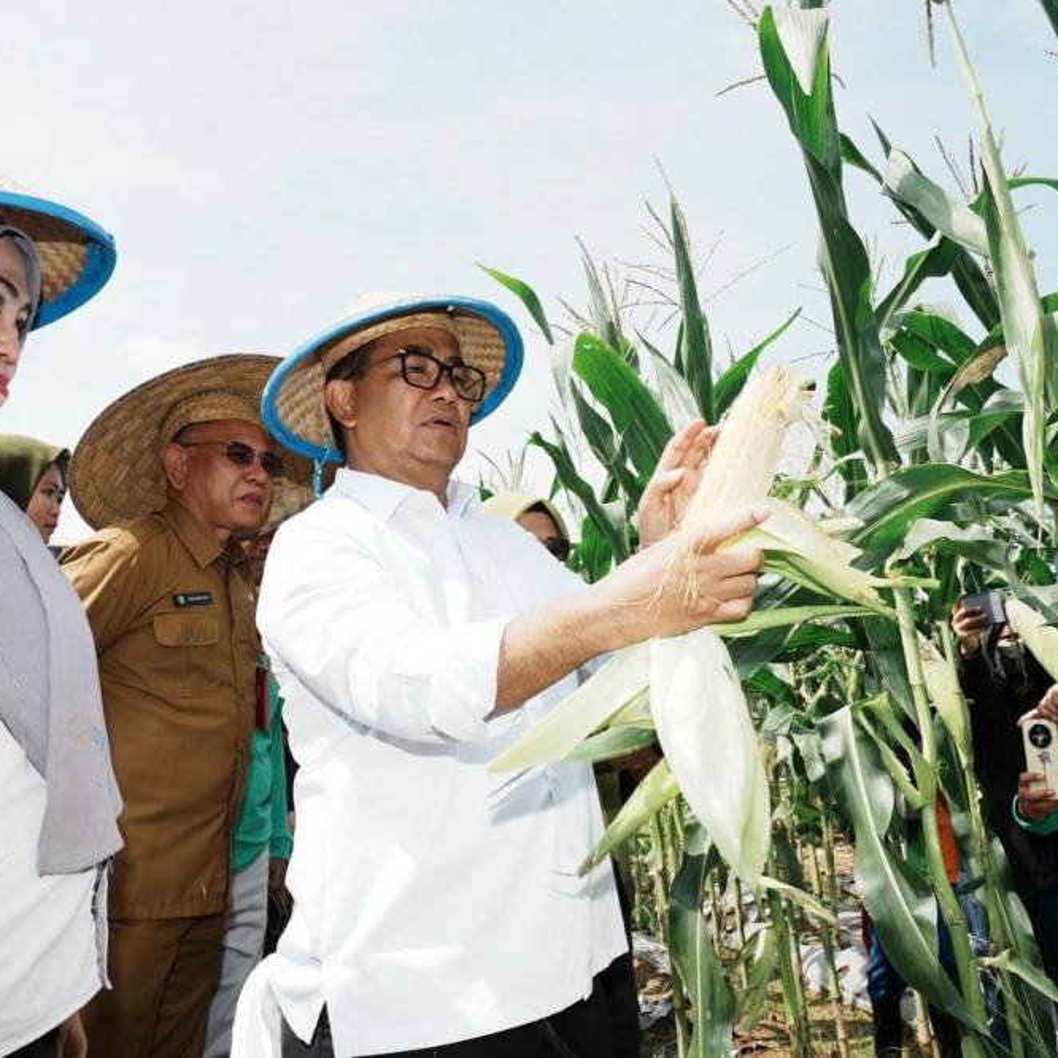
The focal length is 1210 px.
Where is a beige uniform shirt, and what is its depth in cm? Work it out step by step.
Pixel: (172, 702)
Opposite edges: (166, 505), (185, 915)
Size in pixels = √((185 − 166)² + (915 − 505)²) = 410 px
Actual size ≈ 74.1 cm
Distance from the camera = focal length × actual size ÷ size in pixels = 1210 × 74.1 ÷ 410 = 218.7 cm
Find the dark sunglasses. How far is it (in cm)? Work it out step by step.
Pixel: (434, 369)
Opposite edges: (388, 356), (483, 388)
Size in pixels = √((483 − 388)² + (388 − 356)²) = 100 px
Actual size ≈ 13.2 cm
Distance from the camera = focal length × actual size ÷ size in pixels = 1210 × 13.2 ÷ 100 = 159.7 cm
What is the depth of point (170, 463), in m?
2.379
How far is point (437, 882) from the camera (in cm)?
133.7
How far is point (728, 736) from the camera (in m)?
1.101
